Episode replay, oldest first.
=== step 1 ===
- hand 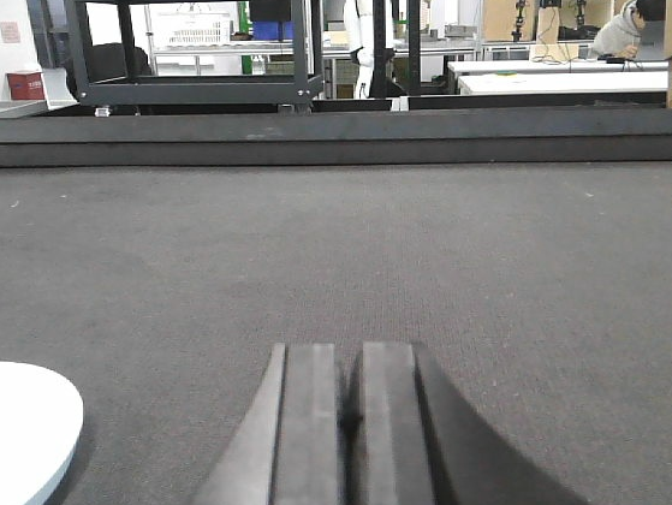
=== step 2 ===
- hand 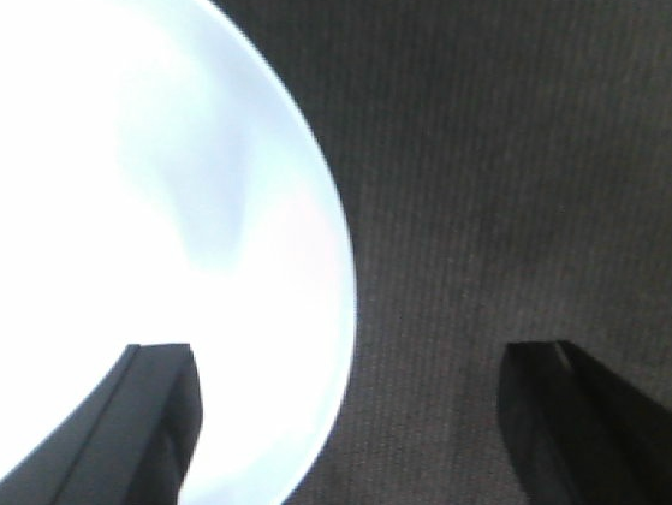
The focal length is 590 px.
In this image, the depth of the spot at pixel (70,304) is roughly 15 centimetres.
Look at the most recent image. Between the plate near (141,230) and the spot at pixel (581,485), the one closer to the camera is the spot at pixel (581,485).
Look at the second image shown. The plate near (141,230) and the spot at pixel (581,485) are 11 centimetres apart.
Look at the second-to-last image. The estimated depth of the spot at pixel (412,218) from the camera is 71 centimetres.
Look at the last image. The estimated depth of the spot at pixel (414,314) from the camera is 15 centimetres.
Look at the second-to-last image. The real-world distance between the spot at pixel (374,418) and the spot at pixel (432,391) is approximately 1 centimetre.
